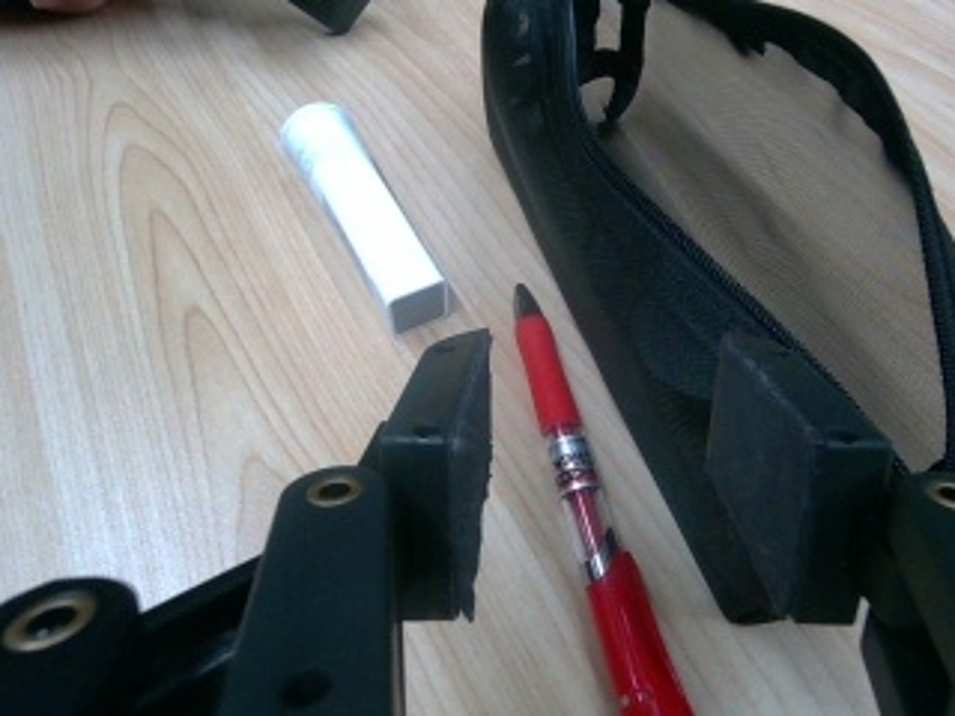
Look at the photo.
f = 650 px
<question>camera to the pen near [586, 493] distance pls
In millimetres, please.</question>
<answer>It's roughly 171 millimetres from the lens.</answer>
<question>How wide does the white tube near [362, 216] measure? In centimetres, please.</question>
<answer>I'd say 2.1 centimetres.</answer>
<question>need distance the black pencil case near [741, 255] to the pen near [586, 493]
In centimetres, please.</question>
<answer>They're about 11.6 centimetres apart.</answer>
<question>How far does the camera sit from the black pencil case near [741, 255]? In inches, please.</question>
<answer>Close to 9.3 inches.</answer>
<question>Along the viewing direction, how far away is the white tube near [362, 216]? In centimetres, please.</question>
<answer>The white tube near [362, 216] sits about 20.4 centimetres away.</answer>
